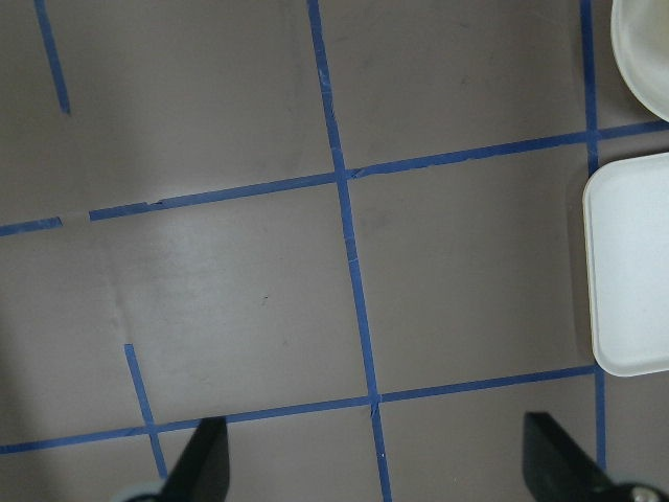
Tell me by how much pixel (40, 419) is farther from the camera than pixel (320, 63). Use m. Answer: 0.09 meters.
how far between pixel (396, 384) and pixel (484, 416)
Use m. Answer: 0.10 meters.
What's the range from the camera to pixel (396, 384) in m? Answer: 0.51 meters.
What's the camera depth reading for pixel (62, 406) in m? Answer: 0.52 meters.
depth from camera for pixel (484, 416)
Use m. Answer: 0.52 meters.
Guess how far pixel (129, 294) is from the lens. Use m. Answer: 0.49 meters.
